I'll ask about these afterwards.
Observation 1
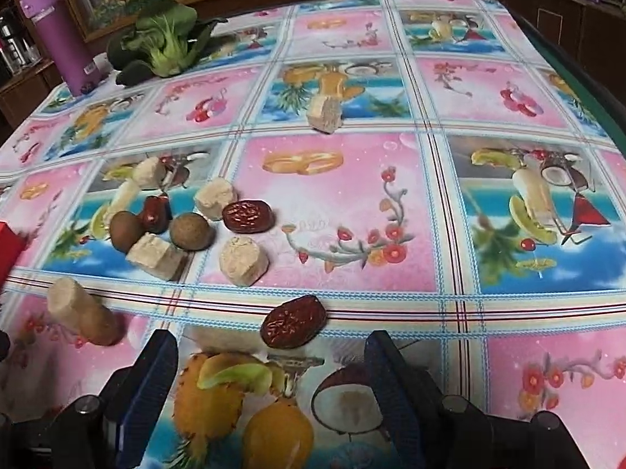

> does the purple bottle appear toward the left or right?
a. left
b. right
a
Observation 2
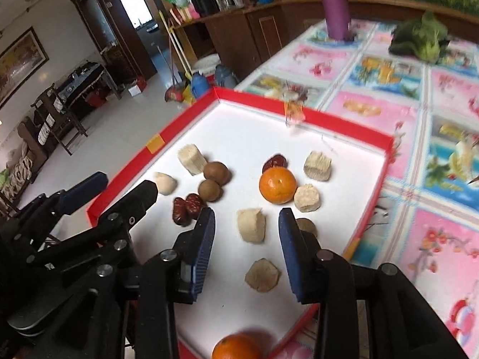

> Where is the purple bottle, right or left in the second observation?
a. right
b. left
a
